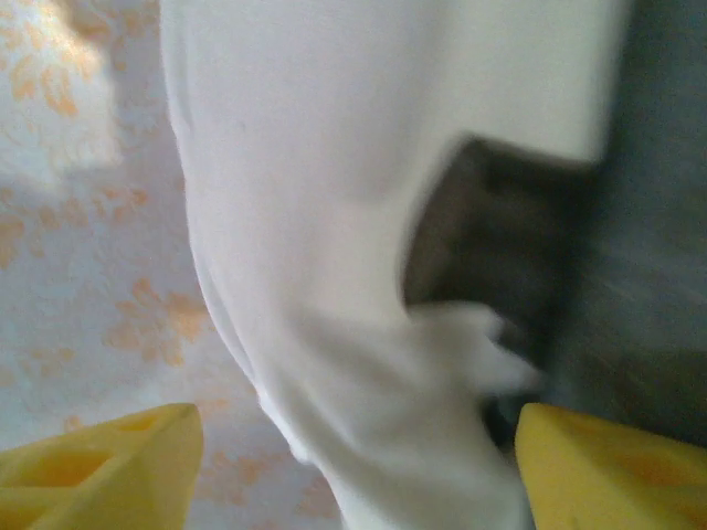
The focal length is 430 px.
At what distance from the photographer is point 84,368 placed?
0.231m

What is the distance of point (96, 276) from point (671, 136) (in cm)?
23.4

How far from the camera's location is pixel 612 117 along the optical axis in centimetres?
6.7

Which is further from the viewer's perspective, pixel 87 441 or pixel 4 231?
pixel 4 231

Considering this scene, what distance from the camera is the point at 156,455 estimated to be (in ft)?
0.247

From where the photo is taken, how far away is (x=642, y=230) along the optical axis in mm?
68

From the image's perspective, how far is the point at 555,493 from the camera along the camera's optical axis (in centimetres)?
7.7

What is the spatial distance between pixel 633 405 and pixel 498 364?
0.115 ft

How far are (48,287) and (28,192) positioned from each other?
0.155ft

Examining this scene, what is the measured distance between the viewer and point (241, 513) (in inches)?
12.97

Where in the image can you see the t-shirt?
(331, 221)

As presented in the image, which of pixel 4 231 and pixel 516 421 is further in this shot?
pixel 4 231

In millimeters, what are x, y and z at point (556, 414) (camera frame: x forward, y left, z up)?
(83, -38, -30)

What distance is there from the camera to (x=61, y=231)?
7.85 inches

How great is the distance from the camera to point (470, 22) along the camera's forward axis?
89 millimetres

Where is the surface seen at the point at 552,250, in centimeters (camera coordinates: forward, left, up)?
(8.6, -3.9, 0.2)

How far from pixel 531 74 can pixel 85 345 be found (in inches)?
9.53

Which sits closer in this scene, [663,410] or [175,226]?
[663,410]
